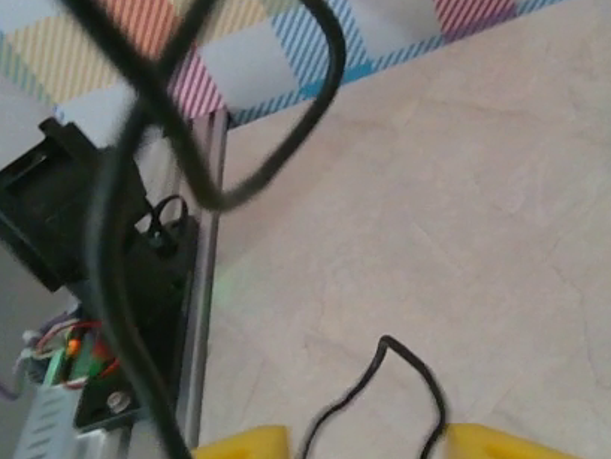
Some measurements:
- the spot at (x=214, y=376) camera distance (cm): 37.8
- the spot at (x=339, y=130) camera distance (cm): 55.0
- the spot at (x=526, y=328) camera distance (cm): 31.0
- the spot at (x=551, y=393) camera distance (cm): 27.6
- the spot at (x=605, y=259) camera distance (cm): 32.1
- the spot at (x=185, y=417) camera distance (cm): 35.4
